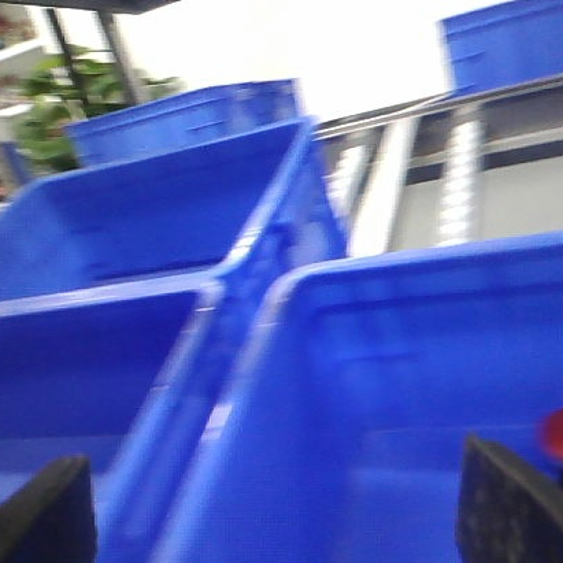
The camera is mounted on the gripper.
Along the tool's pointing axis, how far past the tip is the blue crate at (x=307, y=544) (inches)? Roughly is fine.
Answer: 10
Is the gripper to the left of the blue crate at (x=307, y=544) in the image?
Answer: Yes
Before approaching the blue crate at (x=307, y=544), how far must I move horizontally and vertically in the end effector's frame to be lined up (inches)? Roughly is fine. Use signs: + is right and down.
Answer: 1, 9
